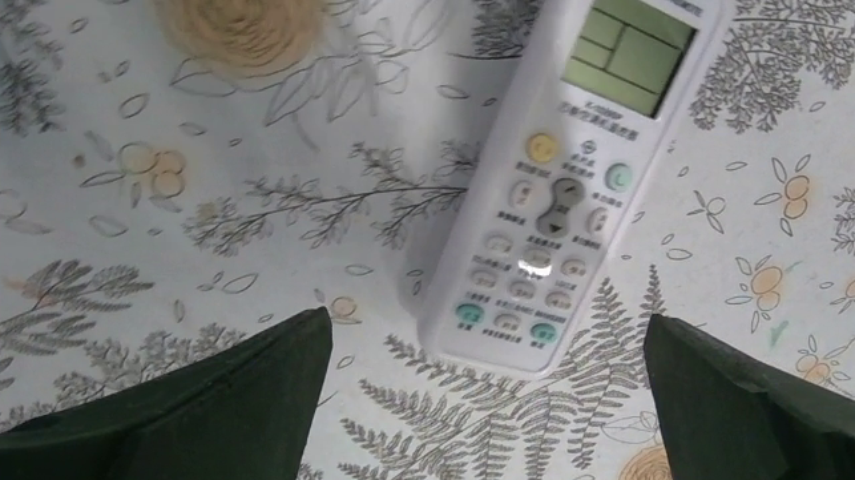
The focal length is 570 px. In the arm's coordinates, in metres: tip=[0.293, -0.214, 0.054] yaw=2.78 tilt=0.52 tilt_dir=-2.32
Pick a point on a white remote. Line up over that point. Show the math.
White remote: pixel (637, 9)
Where the gripper would land: (470, 294)
Offset right in the picture ≈ 0.044 m
Offset up in the picture ≈ 0.078 m
Picture right, in the arm's axes = (cos(yaw), sin(yaw)) = (cos(2.78), sin(2.78)) = (-0.935, 0.354)
Picture up, in the arm's axes = (-sin(yaw), cos(yaw)) = (-0.354, -0.935)
Move = offset right · picture right + offset up · picture up = 0.044 · (-0.935, 0.354) + 0.078 · (-0.354, -0.935) = (-0.069, -0.057) m
New position = tip + move = (0.293, -0.214) + (-0.069, -0.057) = (0.224, -0.271) m
Length of the move = √((-0.069)² + (-0.057)²) = 0.089 m
Lined up before the move (within 0.02 m)? 0.089 ≥ 0.02, so no
